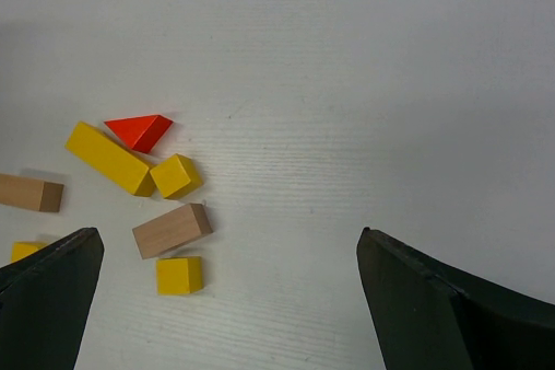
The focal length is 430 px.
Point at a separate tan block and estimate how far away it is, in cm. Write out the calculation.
Pixel: (18, 191)
Opposite edges: (24, 208), (30, 178)
Size in the image = √((30 - 24)² + (208 - 178)²) = 31 px
Physical size ≈ 2.5 cm
Distance = focal length · physical size / size in the image = 430 · 2.5 / 31 = 34.7 cm
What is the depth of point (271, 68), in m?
0.321
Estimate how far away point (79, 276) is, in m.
0.129
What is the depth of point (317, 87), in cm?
30.9
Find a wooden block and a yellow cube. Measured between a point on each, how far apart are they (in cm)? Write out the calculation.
Wooden block: pixel (185, 223), depth ≈ 30.3 cm
Yellow cube: pixel (180, 277), depth ≈ 29.9 cm
Gap in the image plane ≈ 3.7 cm
Depth gap = 30.3 - 29.9 = 0.4 cm
Straight-line distance = √(gap in the image plane² + depth gap²) = √(3.7² + 0.4²) = 3.7 cm
